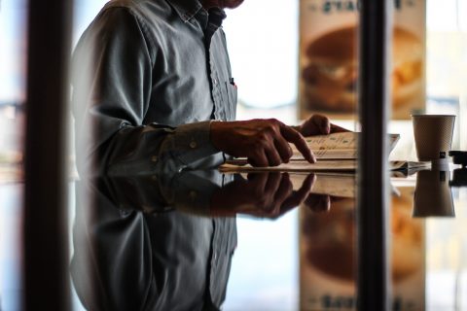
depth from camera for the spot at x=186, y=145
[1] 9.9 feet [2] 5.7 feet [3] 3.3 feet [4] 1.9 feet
[2] 5.7 feet
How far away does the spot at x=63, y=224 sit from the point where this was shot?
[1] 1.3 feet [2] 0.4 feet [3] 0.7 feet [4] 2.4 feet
[4] 2.4 feet
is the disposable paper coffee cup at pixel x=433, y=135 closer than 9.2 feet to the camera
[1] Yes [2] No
[1] Yes
